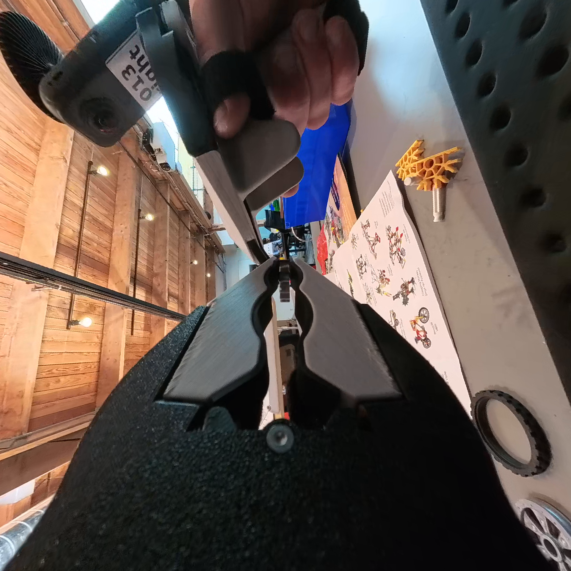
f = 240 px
<question>How far does the wheel seen at x=547, y=537 sit from the grey snowflake-shaped connector seen at x=284, y=279?</question>
<answer>They're about 19.4 cm apart.</answer>
<question>How much farther away does the grey rod seen at x=438, y=206 sit than the wheel seen at x=547, y=537?</question>
<answer>Depth difference is 6.0 cm.</answer>
<question>Determine whether the spot at x=198, y=57 is positioned farther from the camera than the spot at x=549, y=304. Write 1 for yes and 0 for no.</question>
<answer>1</answer>
<question>Where along the depth axis is the grey snowflake-shaped connector seen at x=284, y=279, counting from the camera?</question>
<answer>I'd estimate 13.1 cm.</answer>
<question>Find the distance between the black perforated panel seen at x=509, y=92 and the camera.</question>
<answer>Close to 10.9 cm.</answer>
